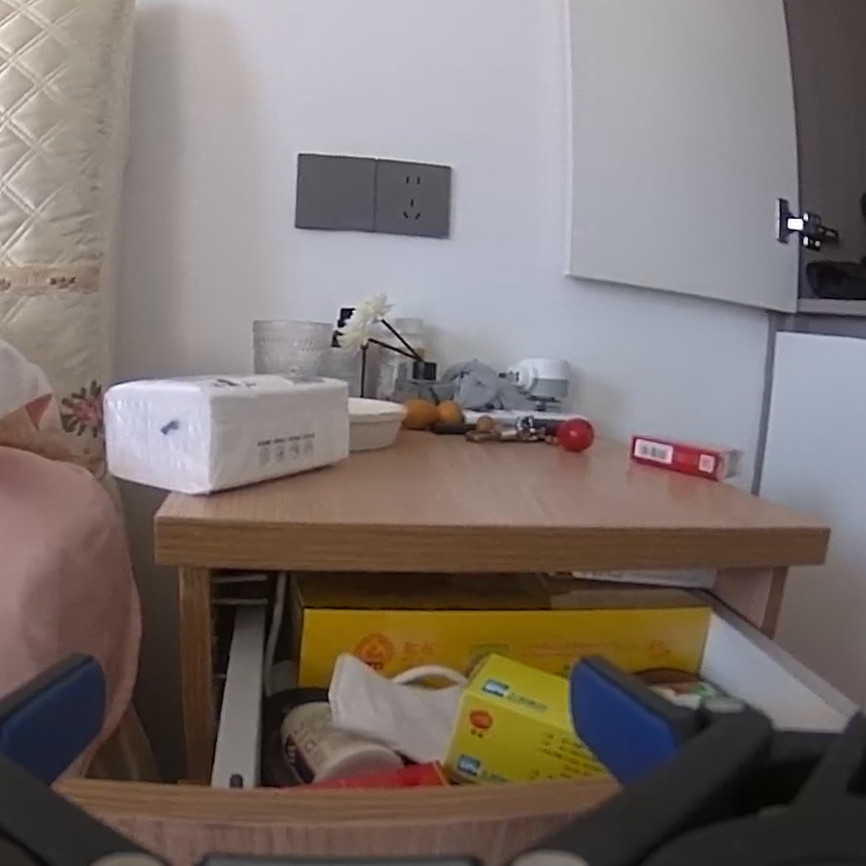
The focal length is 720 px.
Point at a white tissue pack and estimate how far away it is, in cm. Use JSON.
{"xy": [226, 432], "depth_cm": 37.1}
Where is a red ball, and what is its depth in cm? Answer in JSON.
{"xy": [576, 435], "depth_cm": 58.4}
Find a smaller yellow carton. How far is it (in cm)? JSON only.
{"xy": [521, 723], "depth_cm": 30.5}
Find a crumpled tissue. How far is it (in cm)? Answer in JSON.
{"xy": [390, 703], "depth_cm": 34.1}
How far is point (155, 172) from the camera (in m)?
0.696
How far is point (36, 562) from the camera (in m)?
0.401
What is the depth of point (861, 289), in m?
0.700
